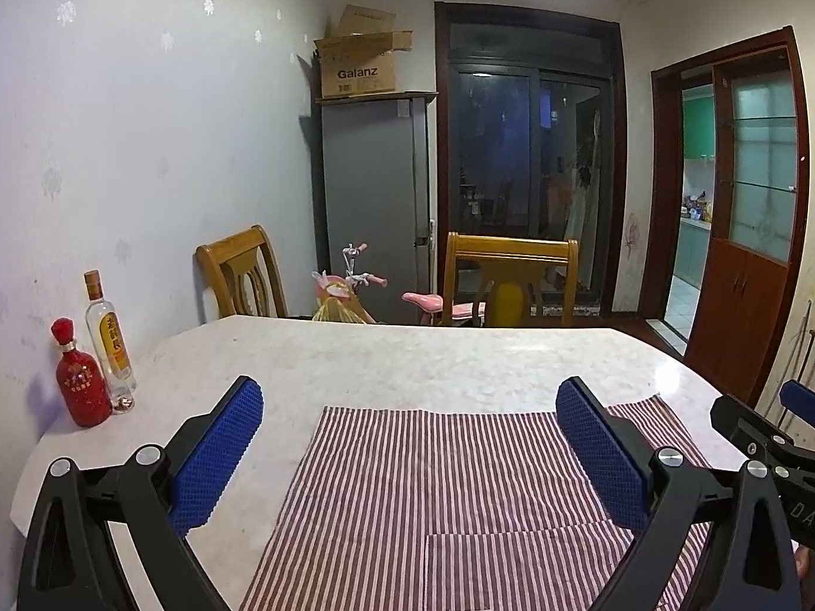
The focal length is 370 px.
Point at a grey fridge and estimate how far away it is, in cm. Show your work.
Pixel: (374, 208)
Edge pixels: (325, 209), (430, 208)
Size in pixels = √((430 − 325)² + (209 − 208)²) = 105 px
Actual size ≈ 57.2 cm
Depth = focal length × actual size ÷ size in pixels = 370 × 57.2 ÷ 105 = 201.6 cm
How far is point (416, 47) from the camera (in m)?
2.27
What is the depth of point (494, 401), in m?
0.58
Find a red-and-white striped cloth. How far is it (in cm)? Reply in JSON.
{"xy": [439, 467], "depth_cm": 43.8}
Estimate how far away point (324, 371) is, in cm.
68.5
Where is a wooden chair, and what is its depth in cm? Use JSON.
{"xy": [241, 273], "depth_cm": 114.0}
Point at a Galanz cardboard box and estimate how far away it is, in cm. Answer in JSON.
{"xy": [359, 72], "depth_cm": 174.4}
